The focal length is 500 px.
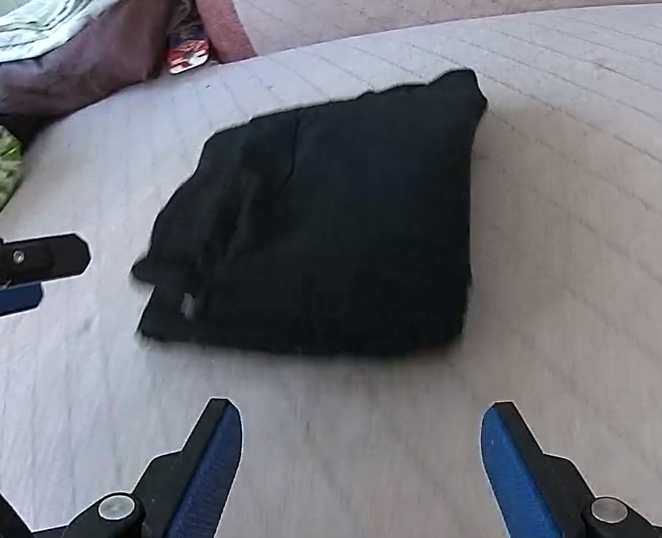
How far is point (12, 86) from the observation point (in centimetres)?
70.3

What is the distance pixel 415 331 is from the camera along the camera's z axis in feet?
0.663

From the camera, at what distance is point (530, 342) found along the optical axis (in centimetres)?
20.8

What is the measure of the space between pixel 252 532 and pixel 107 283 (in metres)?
0.246

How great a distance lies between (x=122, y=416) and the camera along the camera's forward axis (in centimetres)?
26.5

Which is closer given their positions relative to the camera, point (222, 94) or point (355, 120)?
point (355, 120)

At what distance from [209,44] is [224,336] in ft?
1.874

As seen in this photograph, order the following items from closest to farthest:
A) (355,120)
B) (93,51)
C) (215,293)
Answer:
(215,293)
(355,120)
(93,51)

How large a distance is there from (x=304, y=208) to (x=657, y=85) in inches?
10.66

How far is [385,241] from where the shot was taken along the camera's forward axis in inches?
8.05

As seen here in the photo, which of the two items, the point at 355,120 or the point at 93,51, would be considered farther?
the point at 93,51

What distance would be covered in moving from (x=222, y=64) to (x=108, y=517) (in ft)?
2.215

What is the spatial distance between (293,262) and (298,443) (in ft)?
0.267

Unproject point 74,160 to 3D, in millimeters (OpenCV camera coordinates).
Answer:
(-347, -147, 606)

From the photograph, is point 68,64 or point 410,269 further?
point 68,64

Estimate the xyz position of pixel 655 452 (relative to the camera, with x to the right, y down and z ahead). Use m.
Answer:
(0.121, 0.069, 0.151)

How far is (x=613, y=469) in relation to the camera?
15.5 cm

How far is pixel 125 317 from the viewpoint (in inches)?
12.93

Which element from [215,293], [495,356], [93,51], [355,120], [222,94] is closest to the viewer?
[495,356]

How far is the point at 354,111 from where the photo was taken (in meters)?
0.290

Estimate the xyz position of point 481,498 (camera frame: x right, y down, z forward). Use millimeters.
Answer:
(56, 87, 170)

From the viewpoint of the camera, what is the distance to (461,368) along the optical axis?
8.37 inches

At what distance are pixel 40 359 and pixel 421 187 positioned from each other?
30.4 cm
